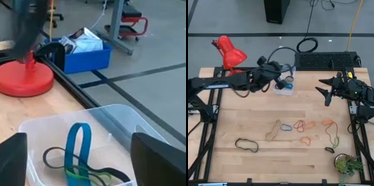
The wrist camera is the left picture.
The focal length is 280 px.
From the lens, the spot at (118, 89) is about 2.4 m away.
As the crow flies, the spot at (149, 35) to the spot at (144, 171) is 3.7 m.
Looking at the spot at (149, 35) and the spot at (144, 171), the one further back is the spot at (149, 35).
From the lens, the spot at (150, 33) is about 3.7 m away.
